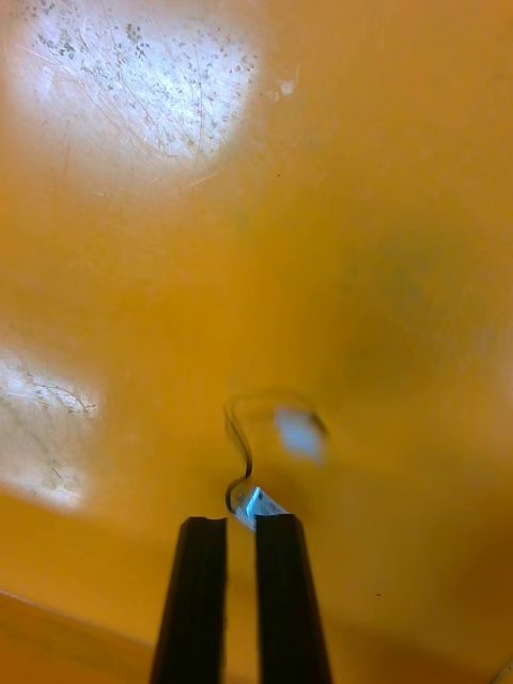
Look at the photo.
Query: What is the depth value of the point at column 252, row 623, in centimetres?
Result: 17 cm
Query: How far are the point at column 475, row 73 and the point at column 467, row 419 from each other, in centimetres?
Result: 10 cm
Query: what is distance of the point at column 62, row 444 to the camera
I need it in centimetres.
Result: 15 cm
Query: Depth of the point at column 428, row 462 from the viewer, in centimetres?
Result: 14 cm
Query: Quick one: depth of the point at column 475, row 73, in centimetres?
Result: 11 cm
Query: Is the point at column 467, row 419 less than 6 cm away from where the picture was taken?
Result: no
